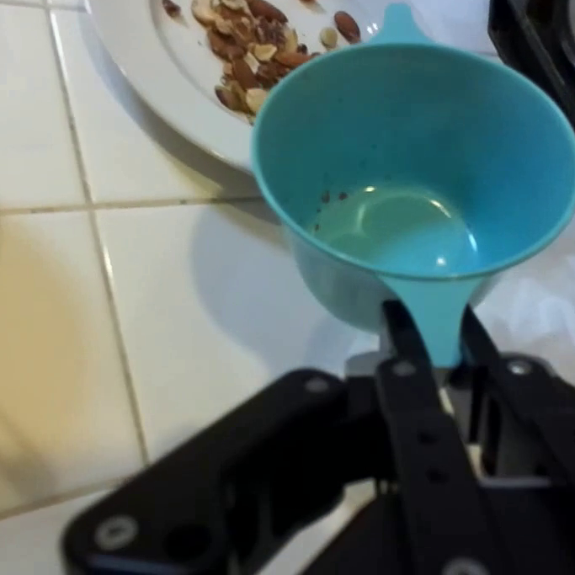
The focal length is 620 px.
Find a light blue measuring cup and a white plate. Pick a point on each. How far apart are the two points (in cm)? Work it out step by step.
Light blue measuring cup: at (426, 145), depth ≈ 21.5 cm
White plate: at (135, 61), depth ≈ 28.2 cm
Difference across the image ≈ 13.2 cm
Depth difference = 28.2 − 21.5 = 6.7 cm
Distance = √(difference across the image² + depth difference²) = √(13.2² + 6.7²) = 14.8 cm
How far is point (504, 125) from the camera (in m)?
0.196
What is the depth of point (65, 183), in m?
0.261
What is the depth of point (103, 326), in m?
0.241
